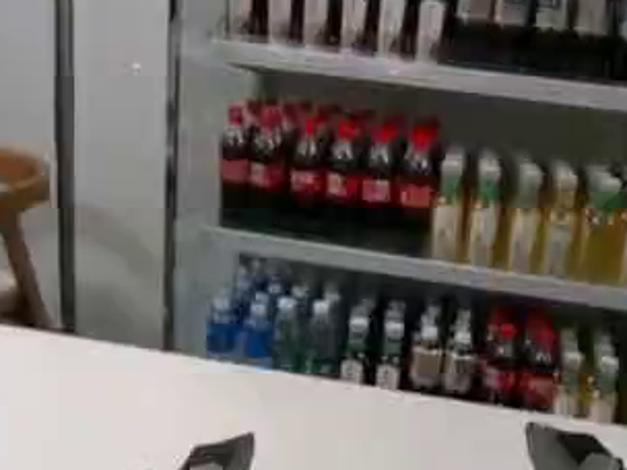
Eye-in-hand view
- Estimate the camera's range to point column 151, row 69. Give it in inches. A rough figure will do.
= 78
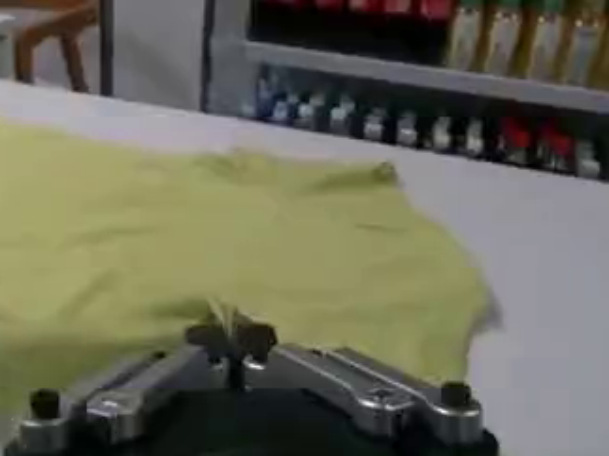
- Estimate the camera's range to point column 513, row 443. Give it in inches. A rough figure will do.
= 12
